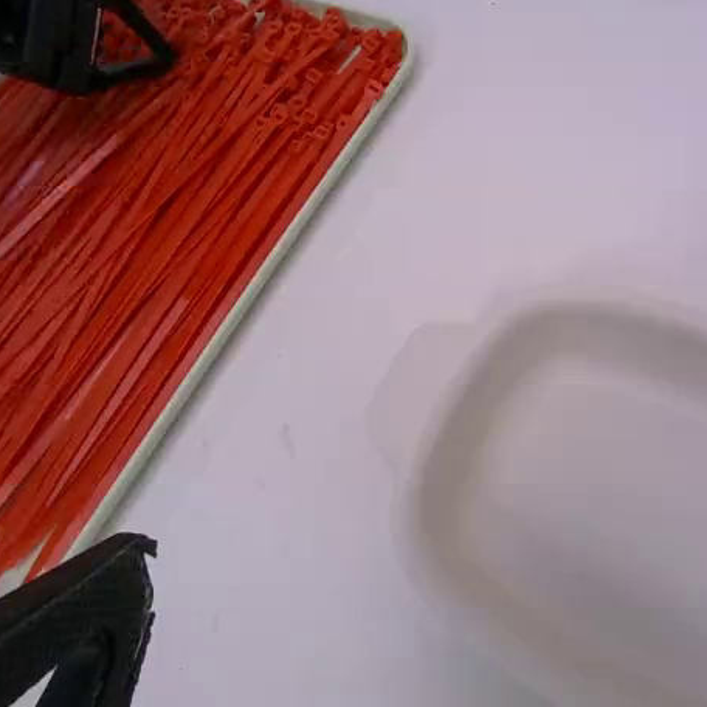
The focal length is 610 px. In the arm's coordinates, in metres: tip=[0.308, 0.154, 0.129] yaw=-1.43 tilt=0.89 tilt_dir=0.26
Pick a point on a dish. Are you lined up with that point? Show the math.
Dish: at (670, 473)
Going straight down, the gripper lands at: (505, 597)
Offset right in the picture: about 0.069 m
Offset up in the picture: about 0.046 m
Picture right, in the arm's axes = (cos(yaw), sin(yaw)) = (cos(-1.43), sin(-1.43)) = (0.140, -0.990)
Picture up, in the arm's axes = (-sin(yaw), cos(yaw)) = (0.990, 0.140)
Move = offset right * picture right + offset up * picture up = 0.069 * (0.140, -0.990) + 0.046 * (0.990, 0.140) = (0.055, -0.062) m
New position = tip + move = (0.308, 0.154) + (0.055, -0.062) = (0.363, 0.092) m
Distance to move = sqrt(0.055^2 + (-0.062)^2) = 0.083 m
Lined up (within 0.02 m)? 0.083 >= 0.02, so no
